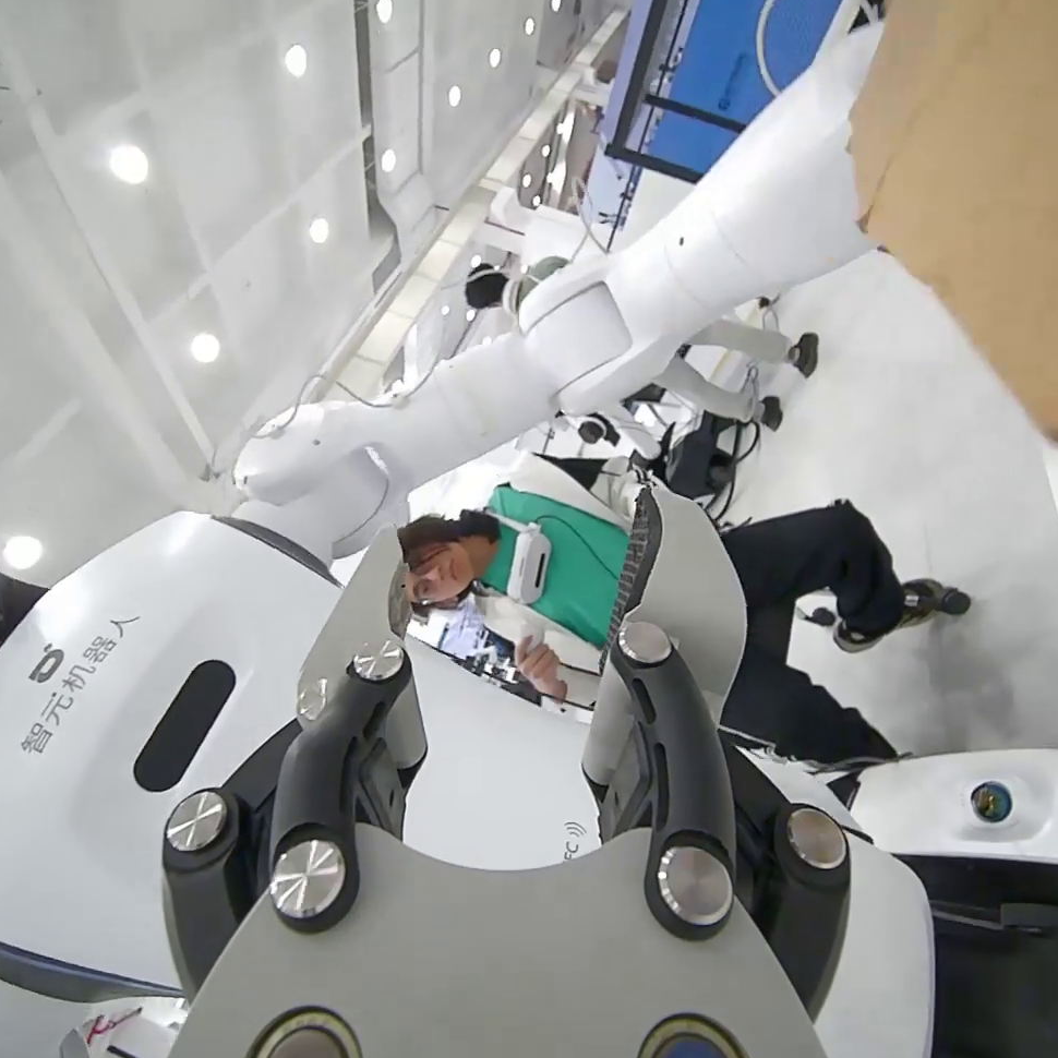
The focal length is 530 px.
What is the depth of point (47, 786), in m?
0.250
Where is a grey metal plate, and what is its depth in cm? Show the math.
Pixel: (454, 962)
Edge pixels: (215, 969), (780, 969)
Apparent size = 780 − 215 = 565 px
True size ≈ 6.1 cm
Distance = focal length × true size / apparent size = 530 × 6.1 / 565 = 5.7 cm
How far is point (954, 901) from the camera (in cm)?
61.9
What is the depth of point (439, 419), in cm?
45.0
